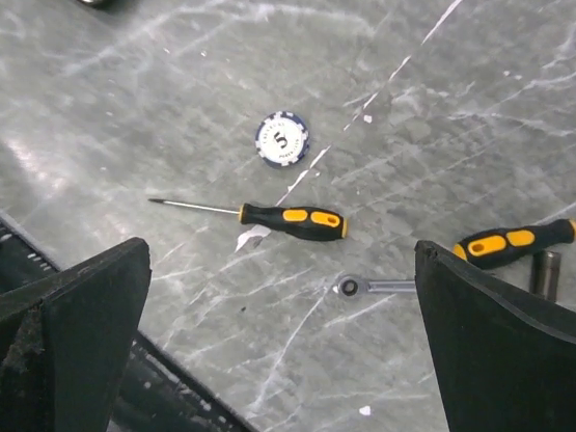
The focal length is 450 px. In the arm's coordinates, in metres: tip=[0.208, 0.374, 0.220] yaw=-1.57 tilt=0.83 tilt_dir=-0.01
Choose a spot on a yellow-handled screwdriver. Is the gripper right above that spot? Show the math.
Yellow-handled screwdriver: pixel (293, 218)
Where the gripper would land: (287, 202)
Error right in the image: about 0.004 m
Error up in the image: about -0.012 m
Image right, in the arm's axes = (cos(yaw), sin(yaw)) = (cos(-1.57), sin(-1.57)) = (0.001, -1.000)
Image up, in the arm's axes = (-sin(yaw), cos(yaw)) = (1.000, 0.001)
Move = error right * image right + error up * image up = 0.004 * (0.001, -1.000) + (-0.012) * (1.000, 0.001) = (-0.012, -0.004) m
New position = tip + move = (0.208, 0.374) + (-0.012, -0.004) = (0.196, 0.370) m
Distance to move = sqrt((-0.012)^2 + (-0.004)^2) = 0.013 m
Lined up (within 0.02 m)? 0.013 < 0.02, so yes
